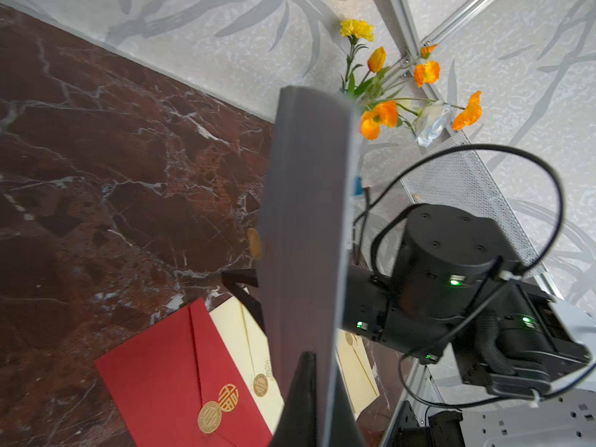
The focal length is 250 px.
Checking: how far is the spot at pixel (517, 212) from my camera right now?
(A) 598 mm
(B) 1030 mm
A
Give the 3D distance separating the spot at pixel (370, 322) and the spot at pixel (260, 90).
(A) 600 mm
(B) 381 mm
A
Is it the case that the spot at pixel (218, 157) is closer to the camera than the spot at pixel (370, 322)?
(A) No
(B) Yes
A
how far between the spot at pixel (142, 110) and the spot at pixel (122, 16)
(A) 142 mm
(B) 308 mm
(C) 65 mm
A
